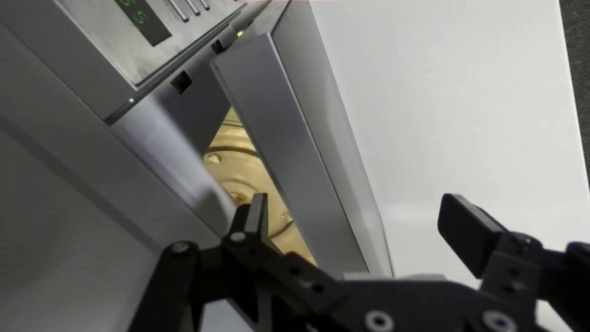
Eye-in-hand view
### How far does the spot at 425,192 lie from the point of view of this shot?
0.464 m

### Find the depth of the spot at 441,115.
0.393 m

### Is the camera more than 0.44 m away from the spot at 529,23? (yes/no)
No

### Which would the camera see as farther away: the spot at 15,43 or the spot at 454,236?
The spot at 454,236

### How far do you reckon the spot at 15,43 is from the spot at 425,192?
0.466 m

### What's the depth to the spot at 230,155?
0.399 m

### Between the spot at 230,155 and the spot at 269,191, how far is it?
0.073 m

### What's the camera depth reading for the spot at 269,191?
0.429 m

